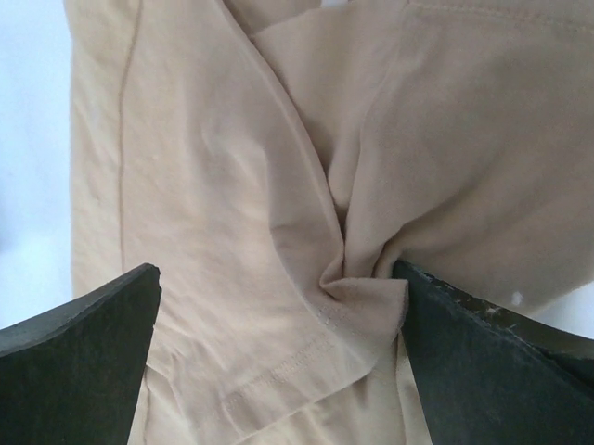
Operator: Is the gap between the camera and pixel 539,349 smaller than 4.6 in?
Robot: yes
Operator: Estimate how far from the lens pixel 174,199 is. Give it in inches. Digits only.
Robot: 7.5
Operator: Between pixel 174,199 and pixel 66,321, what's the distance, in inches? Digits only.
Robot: 4.4
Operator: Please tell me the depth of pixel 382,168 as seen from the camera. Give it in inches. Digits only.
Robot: 5.2
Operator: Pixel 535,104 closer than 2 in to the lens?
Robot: no
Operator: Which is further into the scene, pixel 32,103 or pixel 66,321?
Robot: pixel 32,103
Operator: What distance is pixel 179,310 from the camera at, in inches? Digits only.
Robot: 8.2
